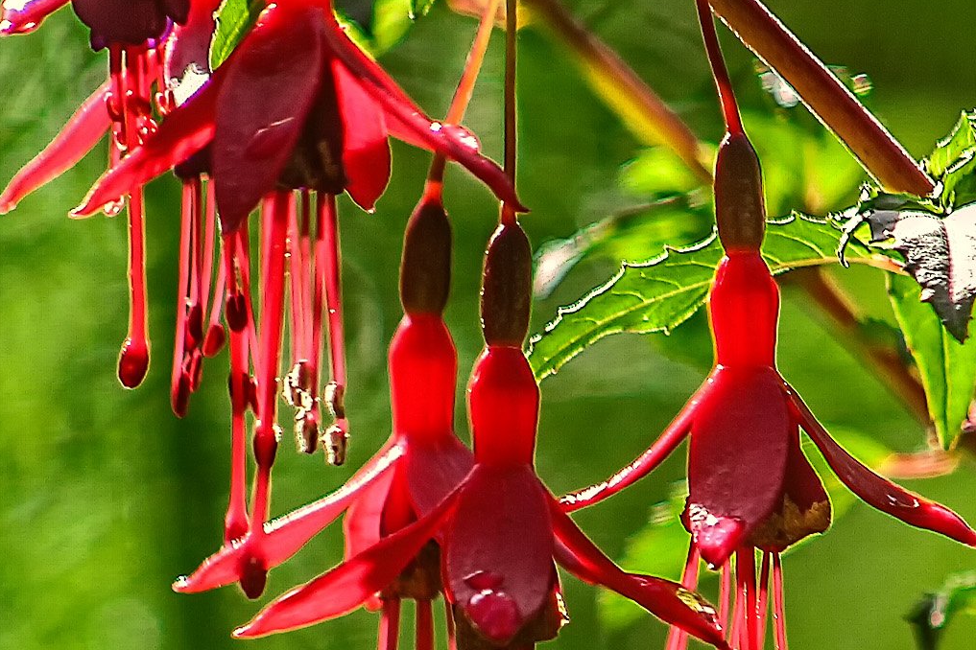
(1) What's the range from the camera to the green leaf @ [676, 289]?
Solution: 176 mm.
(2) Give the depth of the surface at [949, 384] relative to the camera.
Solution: 178 mm.
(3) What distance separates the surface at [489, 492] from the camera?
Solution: 154 mm.
